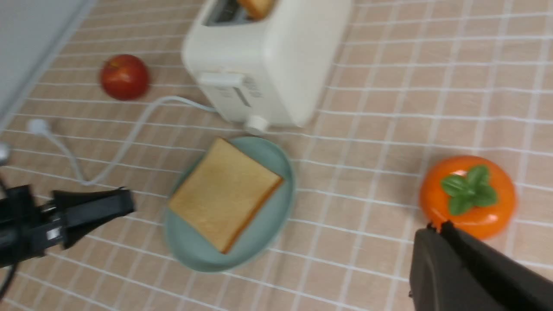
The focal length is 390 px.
Could you figure out which of point (x=74, y=62) and point (x=394, y=204) is farther away? Point (x=74, y=62).
Less than 1 metre from the camera: is that where point (x=339, y=164) is? Reply YES or NO. YES.
Need the farther of point (x=160, y=37) and point (x=437, y=165) from the camera. Point (x=160, y=37).
